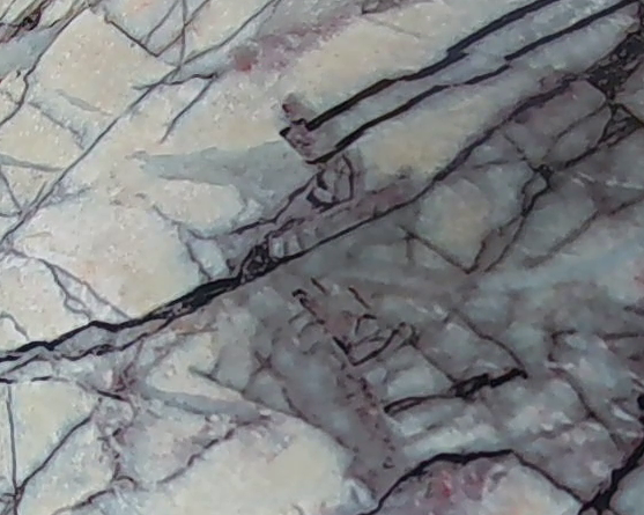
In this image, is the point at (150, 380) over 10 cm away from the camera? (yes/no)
Yes
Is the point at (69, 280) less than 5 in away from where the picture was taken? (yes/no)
No
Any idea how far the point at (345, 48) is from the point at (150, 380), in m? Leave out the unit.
0.121
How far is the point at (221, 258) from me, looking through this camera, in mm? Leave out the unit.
238
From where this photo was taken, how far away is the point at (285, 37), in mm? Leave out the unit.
248
